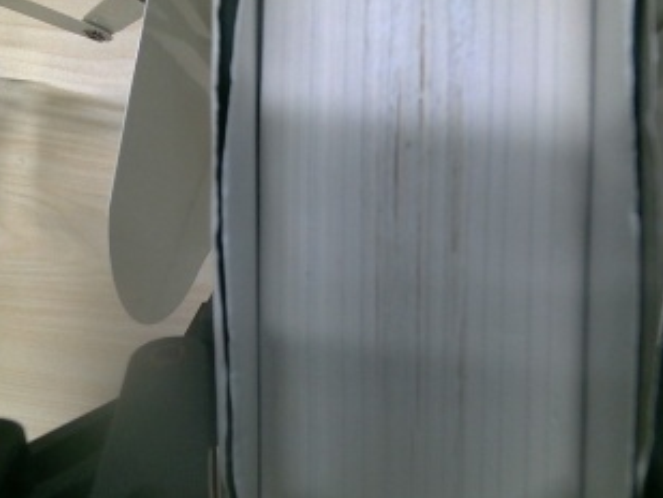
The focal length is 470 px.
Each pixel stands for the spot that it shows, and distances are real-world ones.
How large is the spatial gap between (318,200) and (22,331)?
25.8 cm

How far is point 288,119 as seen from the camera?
0.060 metres

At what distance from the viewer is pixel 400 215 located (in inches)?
2.38

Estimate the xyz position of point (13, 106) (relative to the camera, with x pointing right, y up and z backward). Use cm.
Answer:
(-17.2, 7.8, -25.0)

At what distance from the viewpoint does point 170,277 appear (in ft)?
0.451

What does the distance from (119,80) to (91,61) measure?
0.019 meters

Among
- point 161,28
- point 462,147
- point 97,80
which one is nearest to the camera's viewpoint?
point 462,147

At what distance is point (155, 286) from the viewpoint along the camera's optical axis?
0.130m

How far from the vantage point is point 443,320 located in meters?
0.061

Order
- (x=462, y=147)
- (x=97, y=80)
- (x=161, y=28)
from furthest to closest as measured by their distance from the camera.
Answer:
(x=97, y=80), (x=161, y=28), (x=462, y=147)

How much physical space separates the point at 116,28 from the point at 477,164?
188mm

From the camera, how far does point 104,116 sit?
0.819 ft

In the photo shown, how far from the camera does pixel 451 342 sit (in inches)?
2.39

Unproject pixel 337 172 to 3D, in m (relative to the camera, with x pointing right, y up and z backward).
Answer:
(0.001, 0.010, -0.061)

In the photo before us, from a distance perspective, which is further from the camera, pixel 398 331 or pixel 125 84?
pixel 125 84

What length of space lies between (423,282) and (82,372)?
0.249 meters

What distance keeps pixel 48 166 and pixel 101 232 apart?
47 millimetres

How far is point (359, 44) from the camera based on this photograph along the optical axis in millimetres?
59

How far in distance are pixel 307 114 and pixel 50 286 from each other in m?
0.245

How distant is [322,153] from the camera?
6.0 centimetres

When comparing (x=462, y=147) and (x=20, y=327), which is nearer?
(x=462, y=147)

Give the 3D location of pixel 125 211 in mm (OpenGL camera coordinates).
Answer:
(-47, 9, -105)

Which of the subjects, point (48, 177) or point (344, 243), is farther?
point (48, 177)
